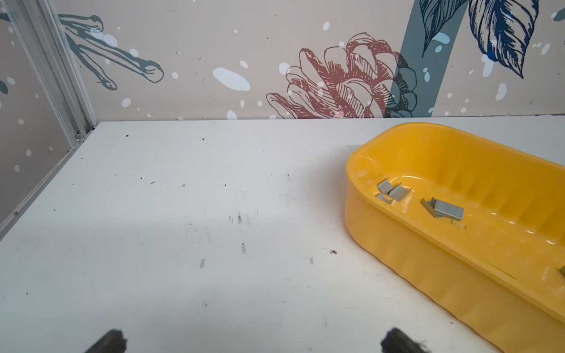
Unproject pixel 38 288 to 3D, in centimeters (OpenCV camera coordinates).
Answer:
(-20.3, 8.7, 19.4)

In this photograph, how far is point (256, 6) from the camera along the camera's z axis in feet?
1.316

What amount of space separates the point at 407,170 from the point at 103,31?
1.533ft

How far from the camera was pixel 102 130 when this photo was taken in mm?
389

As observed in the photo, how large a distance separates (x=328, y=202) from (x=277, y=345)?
15.3 centimetres

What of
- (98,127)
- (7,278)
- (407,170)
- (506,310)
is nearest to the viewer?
(506,310)

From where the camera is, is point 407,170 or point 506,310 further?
point 407,170

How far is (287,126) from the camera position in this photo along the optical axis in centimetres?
43.2

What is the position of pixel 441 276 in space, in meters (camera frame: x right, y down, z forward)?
(0.109, 0.066, 0.196)

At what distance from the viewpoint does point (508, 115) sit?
0.498 m

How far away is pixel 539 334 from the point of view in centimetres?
16.5

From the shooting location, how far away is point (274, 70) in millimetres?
452

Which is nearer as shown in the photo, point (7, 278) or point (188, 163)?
point (7, 278)

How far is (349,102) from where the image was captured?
49.9cm

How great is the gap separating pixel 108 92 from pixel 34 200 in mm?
222

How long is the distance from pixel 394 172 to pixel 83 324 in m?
0.335

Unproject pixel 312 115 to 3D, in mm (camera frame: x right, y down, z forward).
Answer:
(52, -104, 502)

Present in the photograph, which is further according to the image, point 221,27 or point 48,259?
point 221,27

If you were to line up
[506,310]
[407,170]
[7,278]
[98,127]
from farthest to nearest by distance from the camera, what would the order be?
[98,127] → [407,170] → [7,278] → [506,310]

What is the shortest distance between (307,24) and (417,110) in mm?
253

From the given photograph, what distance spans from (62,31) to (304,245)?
1.496ft

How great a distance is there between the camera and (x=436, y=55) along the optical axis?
0.478 m

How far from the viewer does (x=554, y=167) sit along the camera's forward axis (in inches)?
10.21
